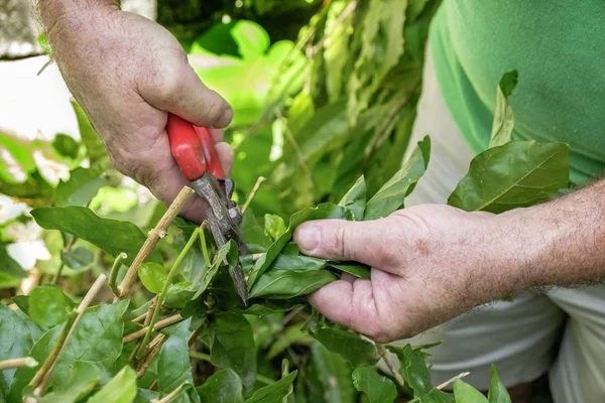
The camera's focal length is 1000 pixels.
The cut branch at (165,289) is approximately 0.004 m in width.
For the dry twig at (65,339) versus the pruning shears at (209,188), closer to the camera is the dry twig.
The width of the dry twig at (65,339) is 0.005 m.
